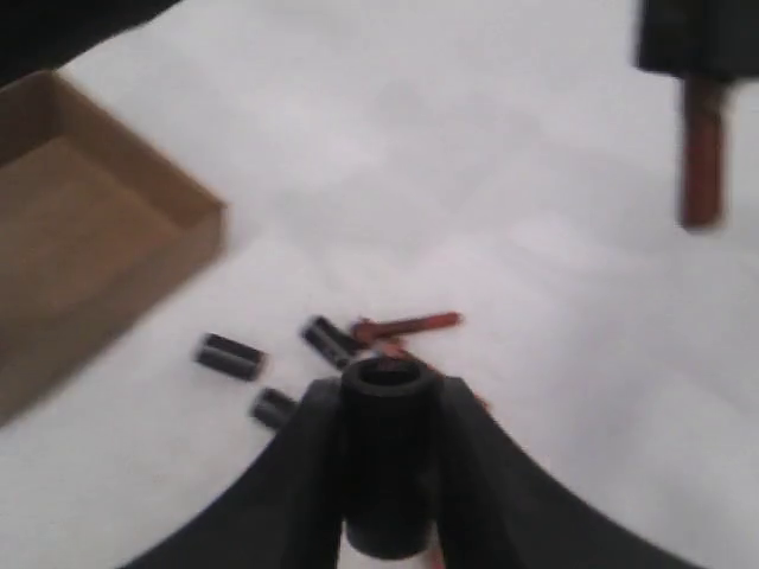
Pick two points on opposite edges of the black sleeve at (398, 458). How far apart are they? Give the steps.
Physical size ≈ 1.6 cm
Opposite edges: (347, 455), (433, 461)
Apparent size = √((433 − 347)² + (461 − 455)²) = 86 px
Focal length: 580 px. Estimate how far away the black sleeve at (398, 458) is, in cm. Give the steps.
Distance = focal length × physical size / apparent size = 580 × 1.6 / 86 = 10.8 cm
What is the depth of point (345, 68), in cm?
49.6
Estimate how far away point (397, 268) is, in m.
0.392
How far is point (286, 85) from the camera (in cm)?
46.9
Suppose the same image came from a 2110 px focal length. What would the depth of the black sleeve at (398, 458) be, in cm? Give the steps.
Distance = focal length × physical size / apparent size = 2110 × 1.6 / 86 = 39.3 cm
